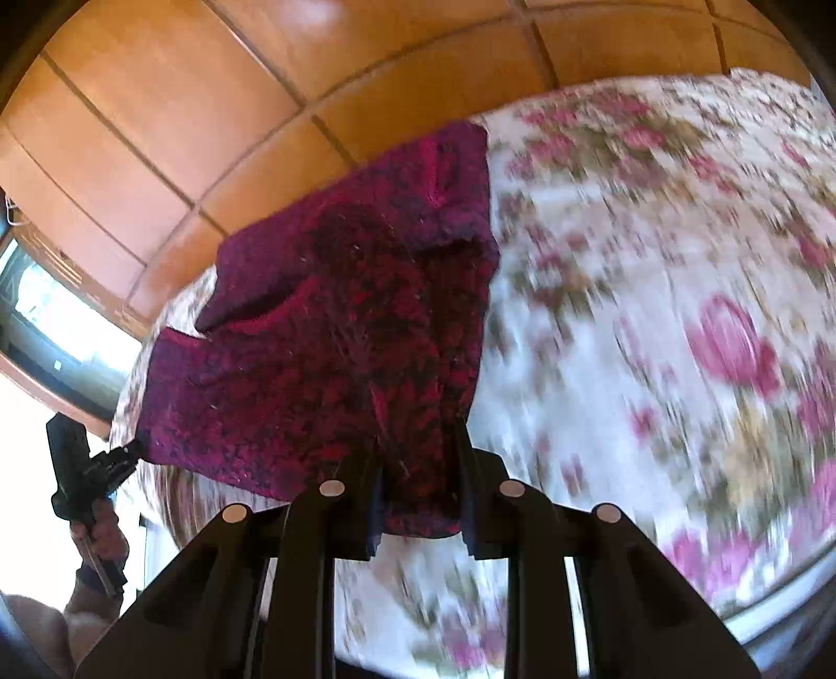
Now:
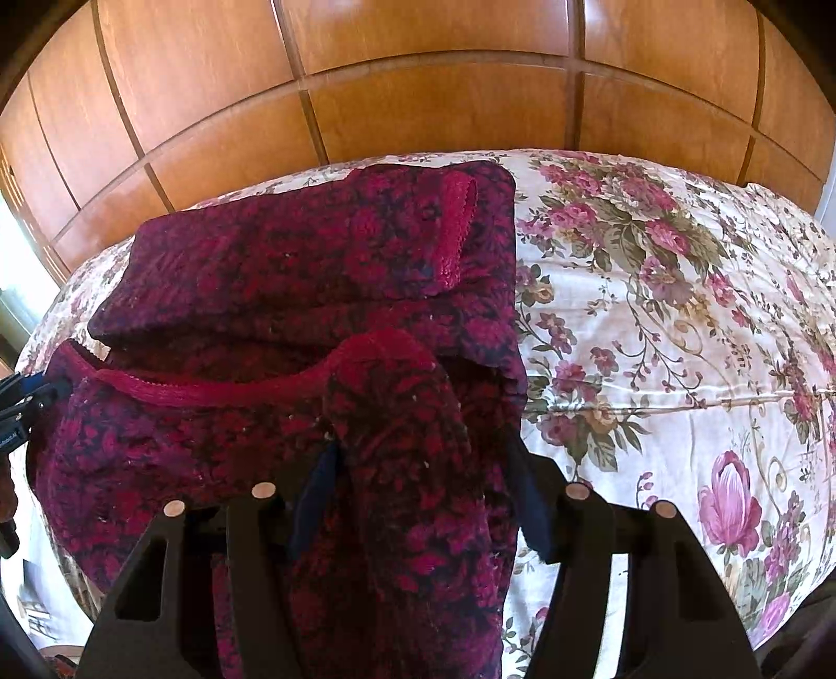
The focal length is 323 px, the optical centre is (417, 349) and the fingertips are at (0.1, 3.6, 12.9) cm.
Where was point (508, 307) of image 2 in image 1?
[478, 204]
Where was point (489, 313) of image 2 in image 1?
[463, 209]
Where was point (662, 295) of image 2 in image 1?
[637, 186]
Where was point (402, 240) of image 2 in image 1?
[405, 190]
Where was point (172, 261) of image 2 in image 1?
[256, 252]
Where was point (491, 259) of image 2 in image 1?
[466, 182]
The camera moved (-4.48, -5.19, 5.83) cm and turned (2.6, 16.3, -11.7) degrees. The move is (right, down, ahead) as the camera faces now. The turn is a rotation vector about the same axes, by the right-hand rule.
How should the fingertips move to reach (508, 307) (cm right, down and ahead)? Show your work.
Same point in image 1: (478, 204)
Lens distortion: small
Without the rotation = (478, 204) rotated by (-2.6, -16.3, 11.7) degrees = (411, 230)
Disparity in x = 411 - 508 = -97 px
Pixels from centre = 411 - 417 = -6 px
Depth = (focal length × move right - pixels from centre × move ahead) / disparity = (323 × (-4.48) - (-6) × 5.83) / (-97) = (-1447.04 - (-34.98)) / (-97) = -1412.06 / (-97) = 14.6 cm
Right of the camera = (x - centre x) × depth / focal length = (508 - 417) × 14.6 / 323 = 4.1 cm
Down from the camera = (y - centre y) × depth / focal length = (307 - 349) × 14.6 / 323 = -1.9 cm
From the fingertips = (right, down, depth) - fingertips = (4.1, -1.9, 14.6) - (0.1, 3.6, 12.9) = (4.0, -5.5, 1.7) cm
Between the fingers? no
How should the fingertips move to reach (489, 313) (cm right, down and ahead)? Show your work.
Same point in image 1: (463, 209)
Lens distortion: small
Without the rotation = (463, 209) rotated by (-2.6, -16.3, 11.7) degrees = (396, 230)
Disparity in x = 396 - 489 = -93 px
Pixels from centre = 396 - 417 = -21 px
Depth = (focal length × move right - pixels from centre × move ahead) / disparity = (323 × (-4.48) - (-21) × 5.83) / (-93) = (-1447.04 - (-122.43)) / (-93) = -1324.61 / (-93) = 14.2 cm
Right of the camera = (x - centre x) × depth / focal length = (489 - 417) × 14.2 / 323 = 3.2 cm
Down from the camera = (y - centre y) × depth / focal length = (313 - 349) × 14.2 / 323 = -1.6 cm
From the fingertips = (right, down, depth) - fingertips = (3.2, -1.6, 14.2) - (0.1, 3.6, 12.9) = (3.1, -5.2, 1.3) cm
Between the fingers? no
